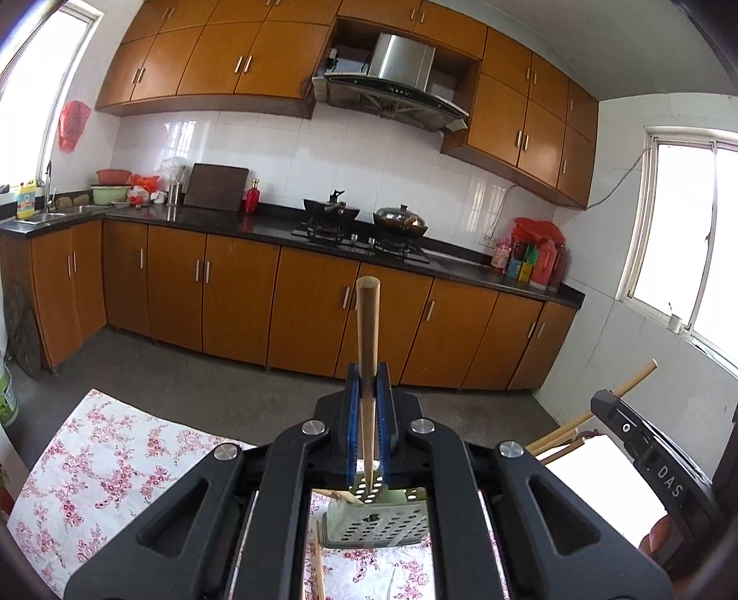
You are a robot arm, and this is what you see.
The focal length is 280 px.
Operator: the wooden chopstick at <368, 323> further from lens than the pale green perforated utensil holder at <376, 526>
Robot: no
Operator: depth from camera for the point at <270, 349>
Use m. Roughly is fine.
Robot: Approximately 1.39m.
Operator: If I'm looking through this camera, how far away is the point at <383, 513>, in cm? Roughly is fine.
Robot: Approximately 20cm.
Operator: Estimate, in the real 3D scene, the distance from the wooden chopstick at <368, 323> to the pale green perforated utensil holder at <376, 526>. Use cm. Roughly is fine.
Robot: Just about 25cm.
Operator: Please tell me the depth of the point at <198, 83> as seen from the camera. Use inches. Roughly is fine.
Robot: 40in from the camera.
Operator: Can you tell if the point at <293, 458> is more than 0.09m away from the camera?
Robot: no
